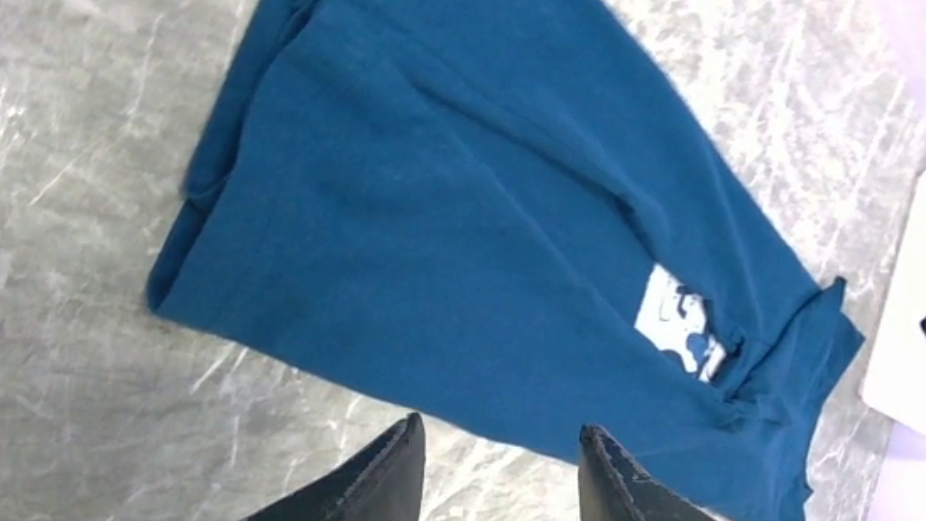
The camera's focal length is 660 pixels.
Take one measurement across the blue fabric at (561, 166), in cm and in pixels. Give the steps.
Actual size ≈ 22.1 cm
Endpoints: (467, 428), (614, 21)
Size in pixels = √((614 - 467)² + (428 - 21)²) = 433 px
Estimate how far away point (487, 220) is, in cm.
31.2
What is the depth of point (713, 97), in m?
0.432
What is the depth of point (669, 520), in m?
0.091
